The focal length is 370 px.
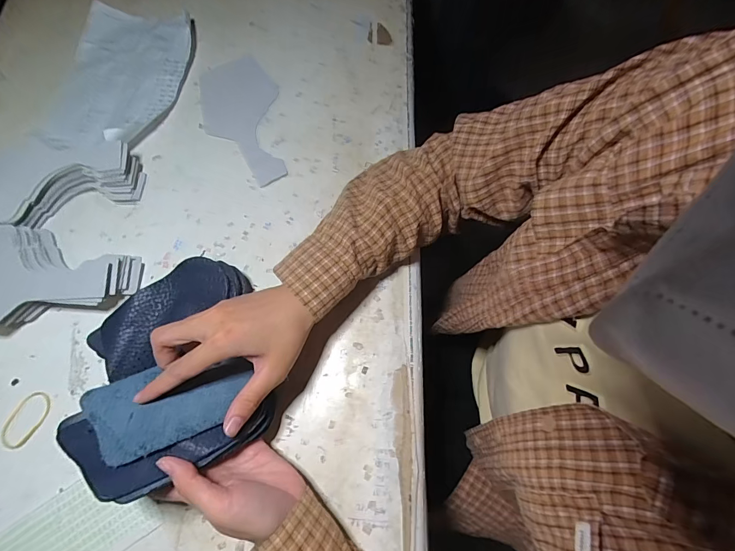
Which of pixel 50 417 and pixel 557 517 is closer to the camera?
pixel 557 517

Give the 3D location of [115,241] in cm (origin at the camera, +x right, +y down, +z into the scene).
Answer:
(-28.4, -3.8, 41.6)

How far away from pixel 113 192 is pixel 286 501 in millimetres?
384

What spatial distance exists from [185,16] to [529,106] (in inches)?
19.62

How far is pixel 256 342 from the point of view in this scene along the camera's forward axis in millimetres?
289

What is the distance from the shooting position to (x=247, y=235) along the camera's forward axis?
413 mm

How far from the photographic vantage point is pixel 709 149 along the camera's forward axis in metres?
0.184

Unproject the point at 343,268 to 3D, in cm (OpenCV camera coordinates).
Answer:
(-2.1, -0.6, 32.2)

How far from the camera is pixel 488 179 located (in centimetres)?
32.0

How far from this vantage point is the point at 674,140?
0.648ft

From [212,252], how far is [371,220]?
19.0 centimetres

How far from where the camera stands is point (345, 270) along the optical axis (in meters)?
0.322

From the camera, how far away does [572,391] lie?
0.246 metres

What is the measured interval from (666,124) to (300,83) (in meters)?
0.415

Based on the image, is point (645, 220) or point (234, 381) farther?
point (234, 381)

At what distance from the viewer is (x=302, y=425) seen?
0.342 m

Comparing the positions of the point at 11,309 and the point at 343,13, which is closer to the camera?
the point at 11,309

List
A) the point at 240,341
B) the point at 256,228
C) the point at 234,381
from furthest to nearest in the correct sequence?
the point at 256,228, the point at 234,381, the point at 240,341

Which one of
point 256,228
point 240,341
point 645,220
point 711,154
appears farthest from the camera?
point 256,228

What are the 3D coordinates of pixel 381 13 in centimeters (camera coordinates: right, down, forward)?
(2.1, -37.4, 52.6)

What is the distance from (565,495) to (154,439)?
276 mm

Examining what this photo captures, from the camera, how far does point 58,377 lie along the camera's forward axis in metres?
0.370

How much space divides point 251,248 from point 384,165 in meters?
0.169
